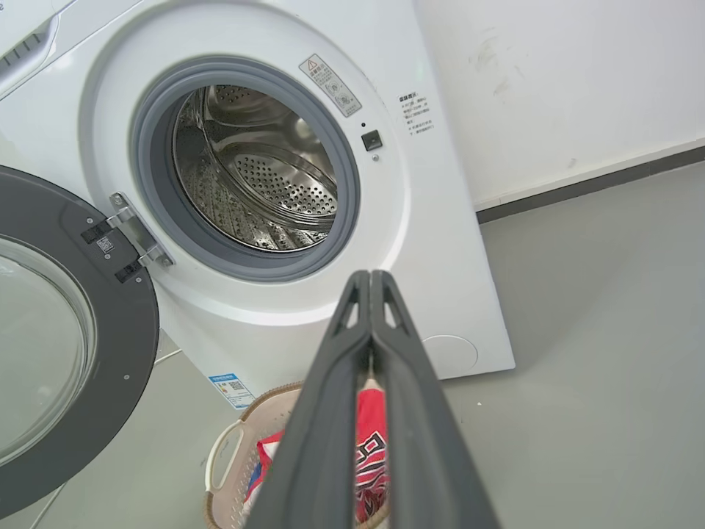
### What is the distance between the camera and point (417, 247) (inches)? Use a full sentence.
Point (417, 247) is at a depth of 20.4 inches.

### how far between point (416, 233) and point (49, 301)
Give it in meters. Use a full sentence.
distance from point (416, 233) to point (49, 301) is roughly 0.504 meters

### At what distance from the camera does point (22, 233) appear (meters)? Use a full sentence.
The distance between the lens and point (22, 233) is 0.472 meters.

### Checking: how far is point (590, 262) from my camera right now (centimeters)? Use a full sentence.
The camera is separated from point (590, 262) by 80.3 centimeters.

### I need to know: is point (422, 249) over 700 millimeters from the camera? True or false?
False.

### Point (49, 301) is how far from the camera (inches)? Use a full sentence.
In camera coordinates, point (49, 301) has a depth of 19.2 inches.

